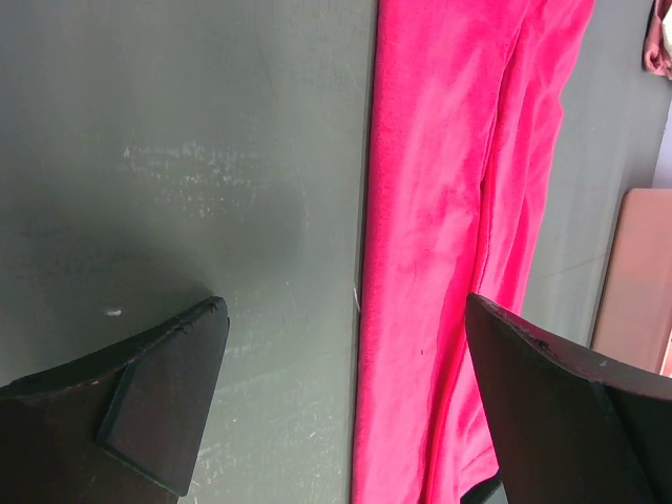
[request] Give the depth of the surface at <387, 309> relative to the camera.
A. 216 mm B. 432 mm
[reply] A
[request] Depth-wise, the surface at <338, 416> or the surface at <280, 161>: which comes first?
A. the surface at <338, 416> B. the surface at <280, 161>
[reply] B
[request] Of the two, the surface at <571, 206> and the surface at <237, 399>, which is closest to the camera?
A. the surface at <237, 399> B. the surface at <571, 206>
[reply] A
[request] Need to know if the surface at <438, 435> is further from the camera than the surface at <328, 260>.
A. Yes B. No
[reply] A
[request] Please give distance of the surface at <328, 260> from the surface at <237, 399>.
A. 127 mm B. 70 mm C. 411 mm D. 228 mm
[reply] B
